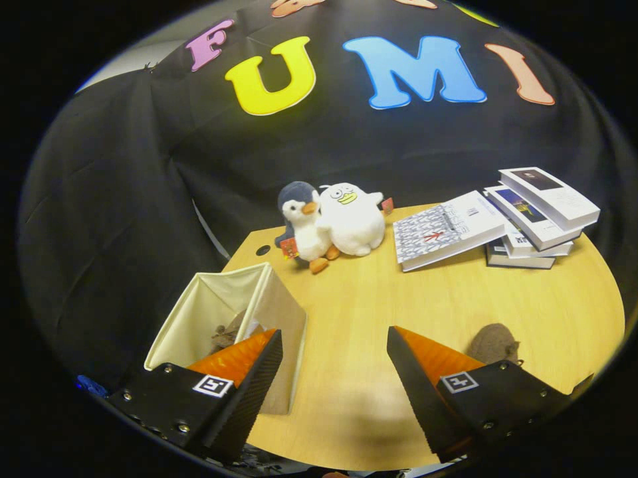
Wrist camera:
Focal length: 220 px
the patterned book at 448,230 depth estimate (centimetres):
41.4
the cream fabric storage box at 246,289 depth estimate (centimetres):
38.0
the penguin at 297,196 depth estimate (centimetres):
46.1
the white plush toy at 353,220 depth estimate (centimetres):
48.2
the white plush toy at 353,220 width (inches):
5.8
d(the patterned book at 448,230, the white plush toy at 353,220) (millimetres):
211
